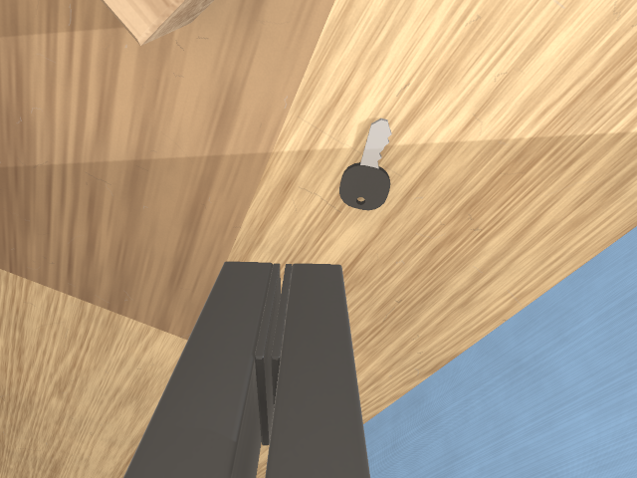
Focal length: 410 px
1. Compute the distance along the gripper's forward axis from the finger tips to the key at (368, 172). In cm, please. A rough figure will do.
10 centimetres.
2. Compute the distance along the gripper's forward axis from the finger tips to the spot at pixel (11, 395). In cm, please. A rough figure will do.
16 centimetres.
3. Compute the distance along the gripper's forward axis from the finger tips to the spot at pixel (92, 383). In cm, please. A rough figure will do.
14 centimetres.
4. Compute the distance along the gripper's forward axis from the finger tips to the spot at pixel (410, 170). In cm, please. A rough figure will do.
10 centimetres.
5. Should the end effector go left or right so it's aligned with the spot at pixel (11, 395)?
Left.
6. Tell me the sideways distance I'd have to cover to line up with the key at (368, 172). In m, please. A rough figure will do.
0.03 metres right.
